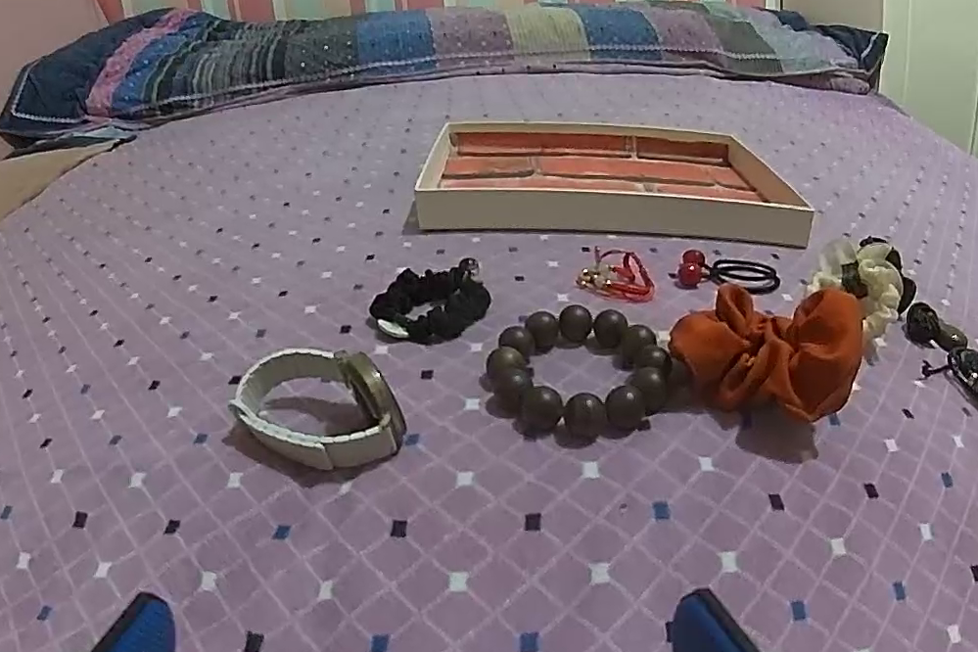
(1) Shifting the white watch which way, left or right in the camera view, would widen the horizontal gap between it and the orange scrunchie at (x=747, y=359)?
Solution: Left
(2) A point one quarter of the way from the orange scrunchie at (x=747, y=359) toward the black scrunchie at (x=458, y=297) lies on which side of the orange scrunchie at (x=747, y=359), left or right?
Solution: Left
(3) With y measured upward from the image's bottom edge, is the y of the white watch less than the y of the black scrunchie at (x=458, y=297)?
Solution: Yes
